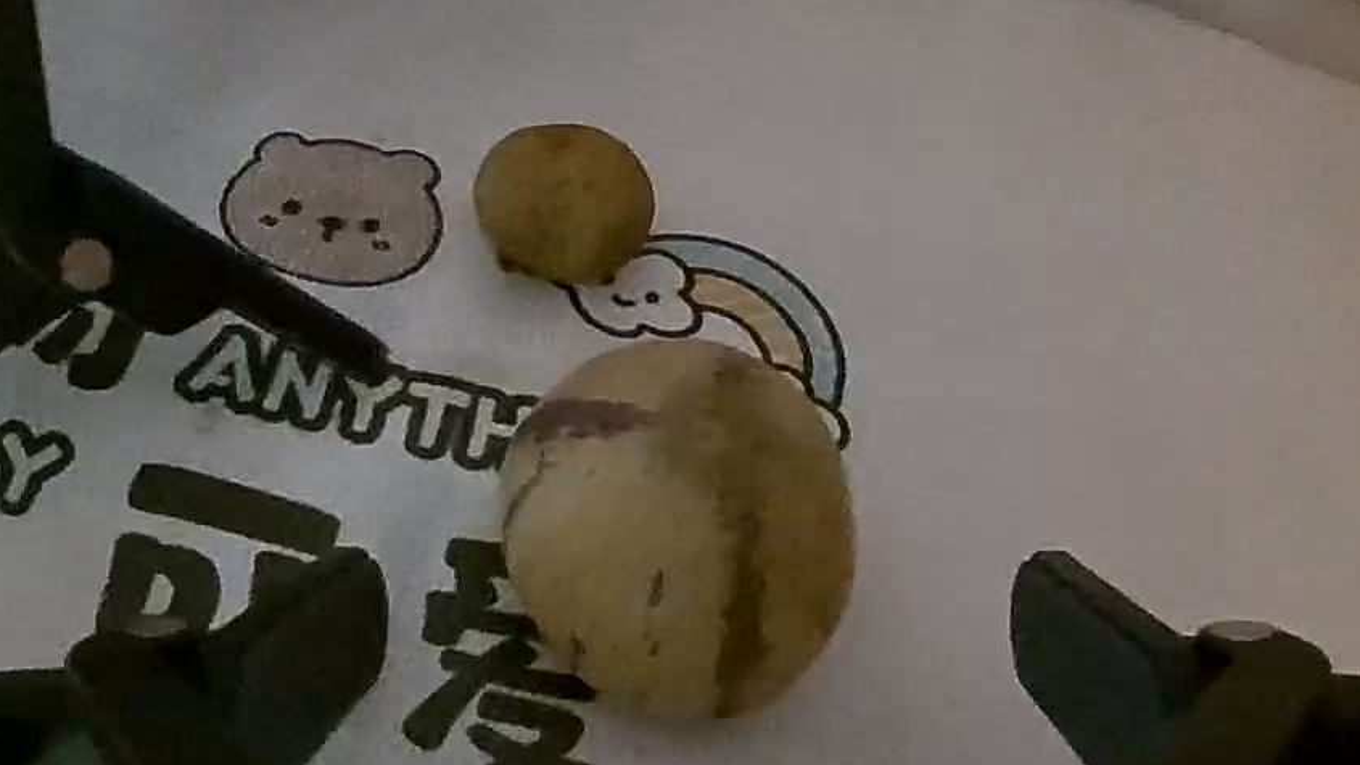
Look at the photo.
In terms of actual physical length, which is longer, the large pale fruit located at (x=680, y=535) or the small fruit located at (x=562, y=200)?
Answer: large pale fruit
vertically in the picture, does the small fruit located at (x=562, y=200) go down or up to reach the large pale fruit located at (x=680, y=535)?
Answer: down
